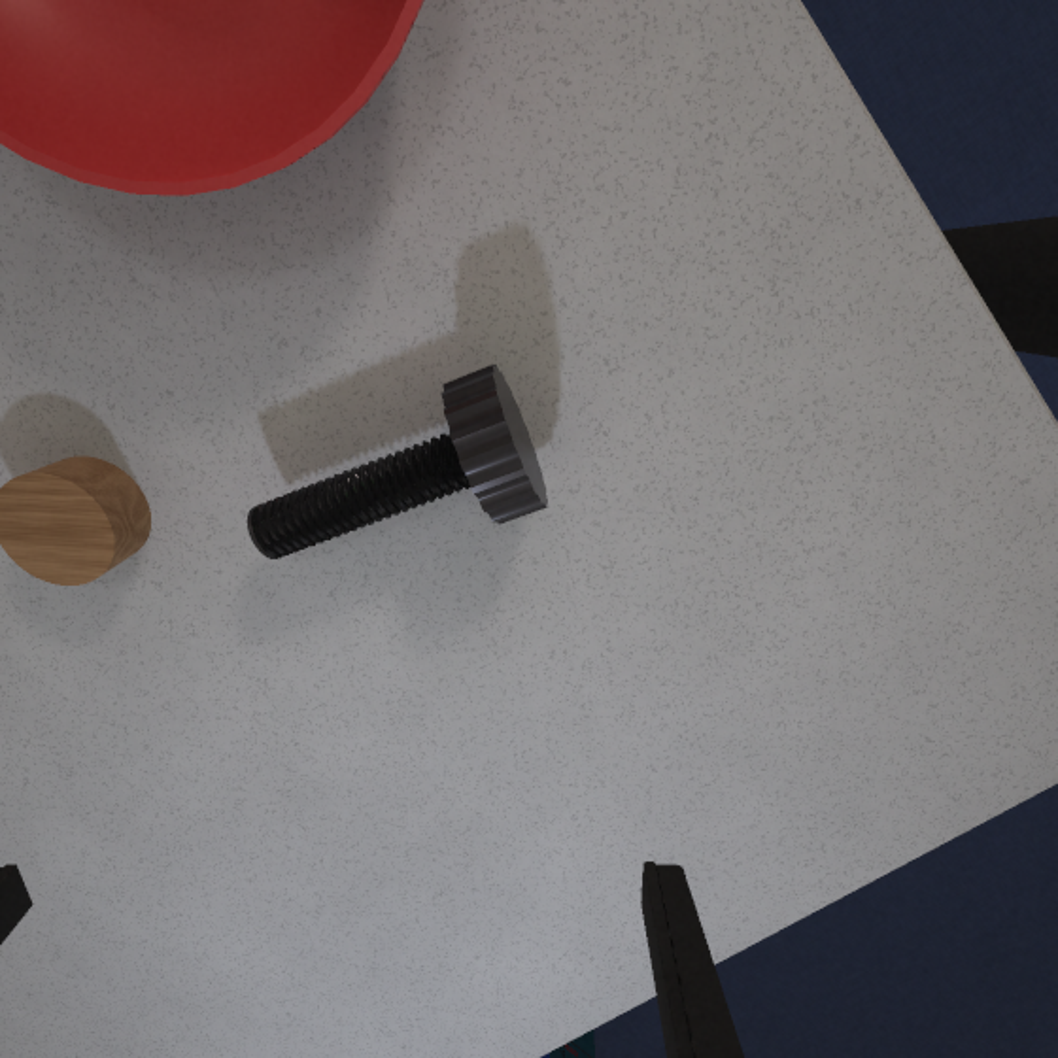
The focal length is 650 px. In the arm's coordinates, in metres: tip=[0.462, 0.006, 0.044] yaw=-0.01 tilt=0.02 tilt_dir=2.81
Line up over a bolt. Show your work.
Bolt: at (418, 475)
Where the gripper would land: (448, 558)
Gap right in the image ≈ -0.002 m
Gap up in the image ≈ 0.042 m
Image right, in the arm's axes = (cos(yaw), sin(yaw)) = (cos(-0.01), sin(-0.01)) = (1.000, -0.010)
Image up, in the arm's axes = (-sin(yaw), cos(yaw)) = (0.010, 1.000)
Move = gap right × image right + gap up × image up = -0.002 × (1.000, -0.010) + 0.042 × (0.010, 1.000) = (-0.002, 0.042) m
New position = tip + move = (0.462, 0.006) + (-0.002, 0.042) = (0.460, 0.048) m
Distance to move = √((-0.002)² + 0.042²) = 0.042 m
Lined up already (within 0.02 m)? 0.042 ≥ 0.02, so no
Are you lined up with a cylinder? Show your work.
Cylinder: at (72, 520)
Where the gripper would land: (448, 558)
Gap right in the image ≈ -0.124 m
Gap up in the image ≈ 0.024 m
Image right, in the arm's axes = (cos(yaw), sin(yaw)) = (cos(-0.01), sin(-0.01)) = (1.000, -0.010)
Image up, in the arm's axes = (-sin(yaw), cos(yaw)) = (0.010, 1.000)
Move = gap right × image right + gap up × image up = -0.124 × (1.000, -0.010) + 0.024 × (0.010, 1.000) = (-0.124, 0.025) m
New position = tip + move = (0.462, 0.006) + (-0.124, 0.025) = (0.338, 0.031) m
Distance to move = √((-0.124)² + 0.025²) = 0.126 m
Lined up (within 0.02 m)? 0.126 ≥ 0.02, so no
